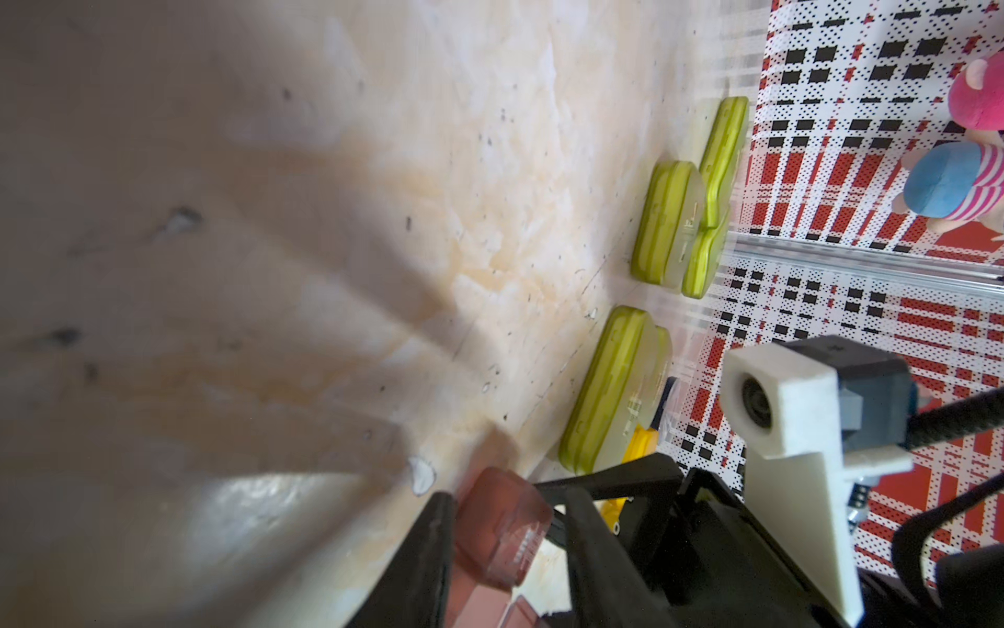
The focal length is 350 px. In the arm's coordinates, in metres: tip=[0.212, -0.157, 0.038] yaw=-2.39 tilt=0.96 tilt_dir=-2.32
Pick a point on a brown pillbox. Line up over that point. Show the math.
Brown pillbox: at (500, 538)
Going straight down, the gripper lands at: (435, 461)
Offset right in the picture ≈ 0.006 m
Offset up in the picture ≈ -0.023 m
Picture right, in the arm's axes = (cos(yaw), sin(yaw)) = (cos(-2.39), sin(-2.39)) = (-0.731, -0.683)
Picture up, in the arm's axes = (-sin(yaw), cos(yaw)) = (0.683, -0.731)
Move = offset right × picture right + offset up × picture up = 0.006 × (-0.731, -0.683) + (-0.023) × (0.683, -0.731) = (-0.020, 0.013) m
New position = tip + move = (0.212, -0.157) + (-0.020, 0.013) = (0.192, -0.144) m
Distance to move = √((-0.020)² + 0.013²) = 0.024 m
Lined up to begin with (within 0.02 m)? 0.024 ≥ 0.02, so no
